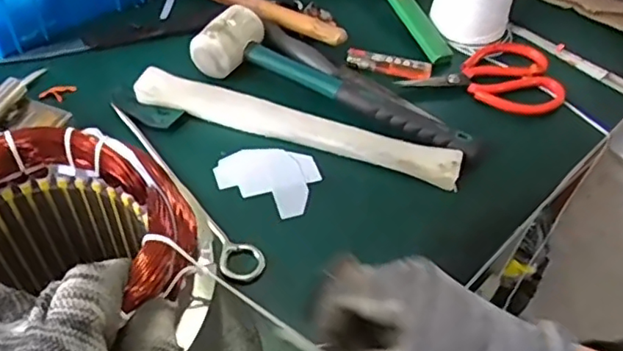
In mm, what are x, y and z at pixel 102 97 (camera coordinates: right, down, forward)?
(-193, -72, 539)

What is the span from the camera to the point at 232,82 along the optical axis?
581mm

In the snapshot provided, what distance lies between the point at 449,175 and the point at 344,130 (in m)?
0.10

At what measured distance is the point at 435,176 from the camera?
0.50 m

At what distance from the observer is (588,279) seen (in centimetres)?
136.9

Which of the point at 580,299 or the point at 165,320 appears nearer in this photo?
the point at 165,320

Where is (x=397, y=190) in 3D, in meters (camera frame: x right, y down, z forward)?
(0.073, 0.013, 0.505)

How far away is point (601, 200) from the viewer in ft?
4.70

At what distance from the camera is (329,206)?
0.49 meters

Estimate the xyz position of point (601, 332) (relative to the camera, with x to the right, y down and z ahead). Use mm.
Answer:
(657, 355, 1332)

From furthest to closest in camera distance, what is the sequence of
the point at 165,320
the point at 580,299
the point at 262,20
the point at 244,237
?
the point at 580,299
the point at 262,20
the point at 244,237
the point at 165,320

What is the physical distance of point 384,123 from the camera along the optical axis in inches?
20.78

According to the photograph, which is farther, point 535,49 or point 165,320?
point 535,49

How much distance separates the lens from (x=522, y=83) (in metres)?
0.60

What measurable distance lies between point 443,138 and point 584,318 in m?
1.04

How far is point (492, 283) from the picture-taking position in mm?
885

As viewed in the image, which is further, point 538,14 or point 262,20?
point 538,14

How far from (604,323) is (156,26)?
1.20 metres

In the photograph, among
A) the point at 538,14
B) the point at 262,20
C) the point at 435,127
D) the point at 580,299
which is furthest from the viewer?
the point at 580,299

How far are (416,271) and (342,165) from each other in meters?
0.21

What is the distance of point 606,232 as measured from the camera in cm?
139.8

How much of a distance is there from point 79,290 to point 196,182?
0.927 feet

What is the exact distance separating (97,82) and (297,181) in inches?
8.71
